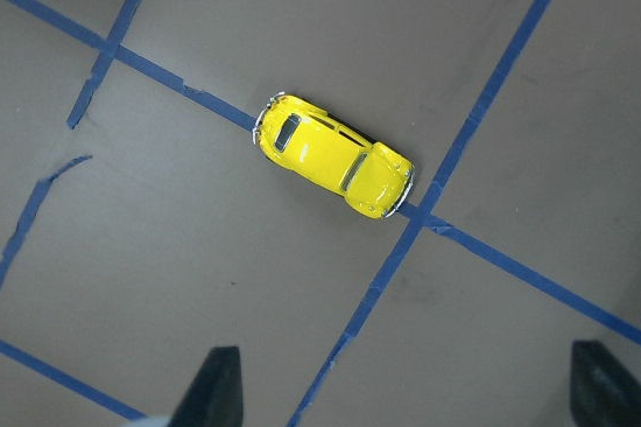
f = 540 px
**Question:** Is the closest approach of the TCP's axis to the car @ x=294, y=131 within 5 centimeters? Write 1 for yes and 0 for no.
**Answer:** 0

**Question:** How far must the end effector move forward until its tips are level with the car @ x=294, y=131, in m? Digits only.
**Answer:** 0.197

